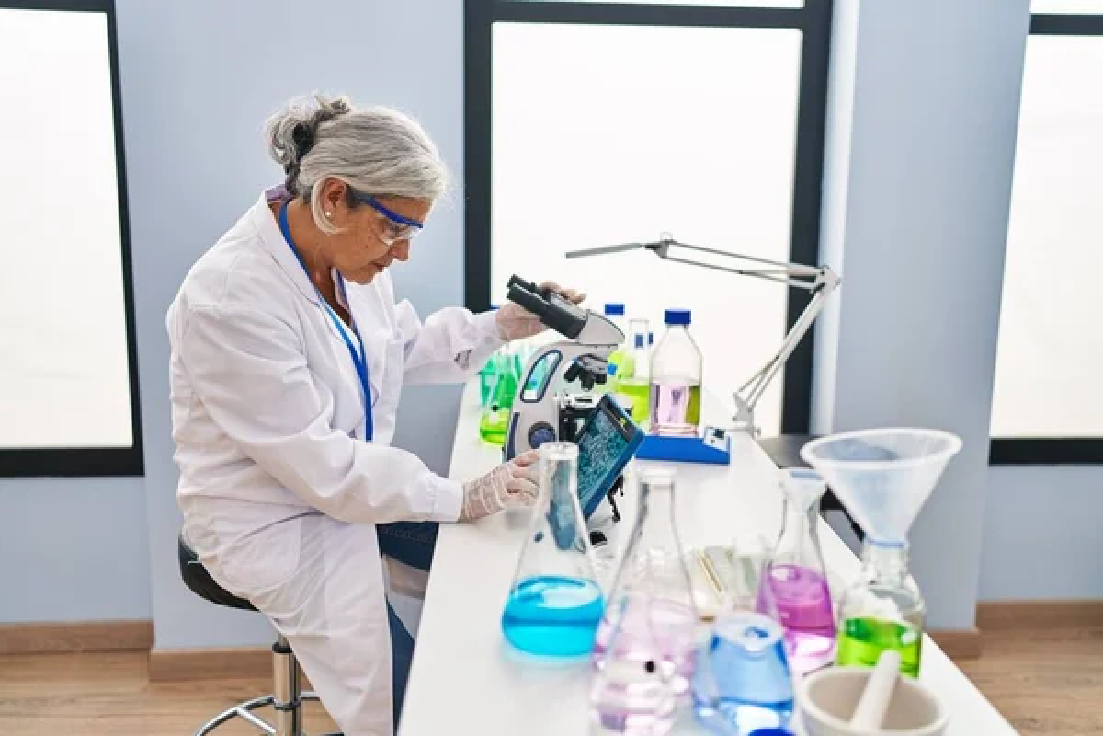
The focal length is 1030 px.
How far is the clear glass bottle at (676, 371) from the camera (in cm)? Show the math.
Endpoints: (677, 308), (674, 434)
True size ~ 25.9 cm
Apparent size = sqrt((677 - 674)**2 + (434 - 308)**2) = 126 px
Distance = focal length * true size / apparent size = 1030 * 25.9 / 126 = 211.7 cm
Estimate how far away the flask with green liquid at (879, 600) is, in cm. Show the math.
Endpoints: (883, 543), (872, 666)
True size ~ 12.3 cm
Apparent size = sqrt((883 - 872)**2 + (666 - 543)**2) = 123 px
Distance = focal length * true size / apparent size = 1030 * 12.3 / 123 = 103.0 cm
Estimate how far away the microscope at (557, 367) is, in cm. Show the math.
Endpoints: (515, 274), (511, 458)
True size ~ 33.9 cm
Apparent size = sqrt((515 - 511)**2 + (458 - 274)**2) = 184 px
Distance = focal length * true size / apparent size = 1030 * 33.9 / 184 = 189.8 cm
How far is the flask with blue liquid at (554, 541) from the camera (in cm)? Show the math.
Endpoints: (576, 445), (527, 655)
True size ~ 25.8 cm
Apparent size = sqrt((576 - 527)**2 + (655 - 445)**2) = 216 px
Distance = focal length * true size / apparent size = 1030 * 25.8 / 216 = 123.0 cm
